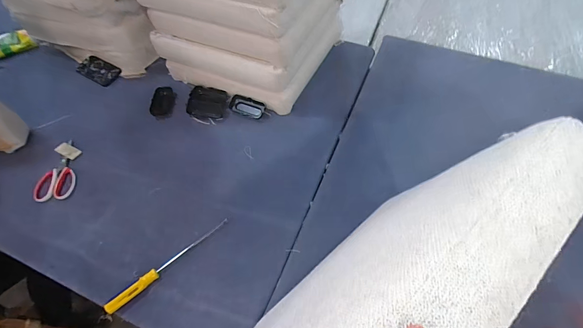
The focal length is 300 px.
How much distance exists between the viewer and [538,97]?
92.9 centimetres

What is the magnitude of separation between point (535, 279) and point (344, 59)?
915 mm

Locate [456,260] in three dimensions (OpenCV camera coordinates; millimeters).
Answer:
(129, 75, 237)

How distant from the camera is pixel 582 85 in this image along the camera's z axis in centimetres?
93.1

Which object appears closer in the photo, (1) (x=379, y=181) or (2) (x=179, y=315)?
(2) (x=179, y=315)

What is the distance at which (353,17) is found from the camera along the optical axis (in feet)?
4.776

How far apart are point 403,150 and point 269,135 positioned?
371 millimetres

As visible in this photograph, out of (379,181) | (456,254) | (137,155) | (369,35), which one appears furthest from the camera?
(369,35)

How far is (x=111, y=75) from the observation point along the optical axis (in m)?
1.085

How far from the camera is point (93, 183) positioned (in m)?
0.853

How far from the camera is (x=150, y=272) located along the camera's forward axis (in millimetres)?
680

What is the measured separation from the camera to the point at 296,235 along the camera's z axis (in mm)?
733

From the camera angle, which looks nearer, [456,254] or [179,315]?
[456,254]

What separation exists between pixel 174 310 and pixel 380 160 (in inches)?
23.66

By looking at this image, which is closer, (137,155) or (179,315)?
(179,315)

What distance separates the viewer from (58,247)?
0.754 m

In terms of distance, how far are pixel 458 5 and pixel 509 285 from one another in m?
1.643

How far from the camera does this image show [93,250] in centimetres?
75.0

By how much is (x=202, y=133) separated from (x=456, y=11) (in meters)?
1.341

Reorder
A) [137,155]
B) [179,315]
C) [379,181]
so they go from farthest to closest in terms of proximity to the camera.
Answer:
[137,155], [379,181], [179,315]

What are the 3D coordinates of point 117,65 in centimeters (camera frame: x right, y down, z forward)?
(-62.4, -35.3, 109.1)

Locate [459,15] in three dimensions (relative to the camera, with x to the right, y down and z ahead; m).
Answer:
(0.793, -0.702, 1.434)

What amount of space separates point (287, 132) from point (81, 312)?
1.201m
